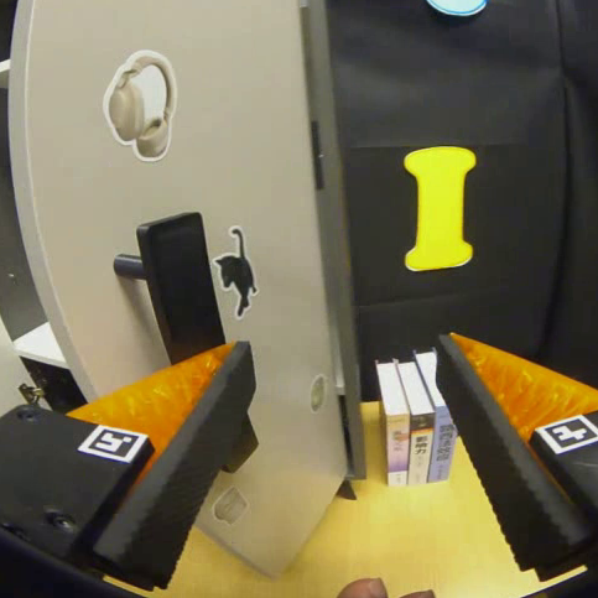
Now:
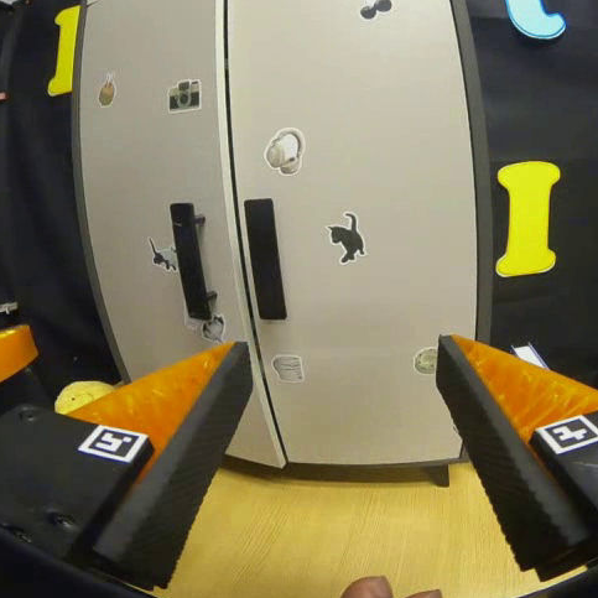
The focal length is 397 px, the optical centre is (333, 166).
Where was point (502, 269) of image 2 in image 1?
[411, 262]
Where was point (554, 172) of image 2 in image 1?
[469, 158]
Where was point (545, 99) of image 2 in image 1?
[459, 80]
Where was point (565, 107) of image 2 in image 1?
[481, 89]
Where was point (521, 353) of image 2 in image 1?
[422, 359]
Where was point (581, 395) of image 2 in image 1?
on the gripper
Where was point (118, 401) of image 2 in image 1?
on the gripper
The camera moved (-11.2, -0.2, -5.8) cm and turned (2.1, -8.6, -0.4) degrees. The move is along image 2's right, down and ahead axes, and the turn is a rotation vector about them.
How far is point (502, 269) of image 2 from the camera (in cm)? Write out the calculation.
In image 1: (411, 262)
Lens distortion: too large to triangulate
Depth by eye ≈ 92.3 cm
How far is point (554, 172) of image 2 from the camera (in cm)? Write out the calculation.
In image 1: (469, 158)
Lens distortion: too large to triangulate
Depth by eye ≈ 90.5 cm
